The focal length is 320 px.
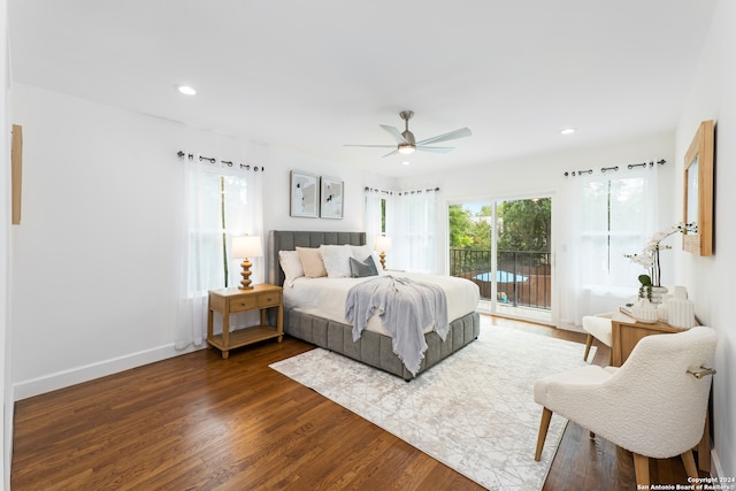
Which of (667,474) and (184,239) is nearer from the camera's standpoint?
(667,474)

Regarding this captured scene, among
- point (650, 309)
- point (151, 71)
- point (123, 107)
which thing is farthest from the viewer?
point (123, 107)

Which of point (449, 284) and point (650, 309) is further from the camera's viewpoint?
point (449, 284)

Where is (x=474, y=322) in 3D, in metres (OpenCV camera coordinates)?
(1.29, 0.94, 3.87)

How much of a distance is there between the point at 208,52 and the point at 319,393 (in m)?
2.66

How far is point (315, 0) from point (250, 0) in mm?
346

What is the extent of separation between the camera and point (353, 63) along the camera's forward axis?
7.41ft

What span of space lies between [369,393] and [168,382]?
71.5 inches

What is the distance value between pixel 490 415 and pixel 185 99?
3634 mm

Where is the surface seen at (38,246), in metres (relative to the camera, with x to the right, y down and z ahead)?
(-2.72, 0.01, 2.63)

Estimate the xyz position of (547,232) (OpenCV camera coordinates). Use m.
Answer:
(2.72, -0.19, 4.81)

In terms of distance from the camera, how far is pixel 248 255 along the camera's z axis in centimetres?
366

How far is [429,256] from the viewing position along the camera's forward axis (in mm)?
5844

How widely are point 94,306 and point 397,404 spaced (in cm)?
285

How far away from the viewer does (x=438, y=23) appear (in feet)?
6.04

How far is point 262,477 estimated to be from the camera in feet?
5.76

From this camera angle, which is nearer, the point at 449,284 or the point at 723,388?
the point at 723,388

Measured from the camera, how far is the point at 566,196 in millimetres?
4410

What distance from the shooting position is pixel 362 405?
2475 mm

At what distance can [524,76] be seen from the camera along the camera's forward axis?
95.1 inches

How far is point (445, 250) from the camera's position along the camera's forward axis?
18.7 feet

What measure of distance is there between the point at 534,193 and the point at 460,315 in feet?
7.87

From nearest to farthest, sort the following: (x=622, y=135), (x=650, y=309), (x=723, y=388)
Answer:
(x=723, y=388) < (x=650, y=309) < (x=622, y=135)
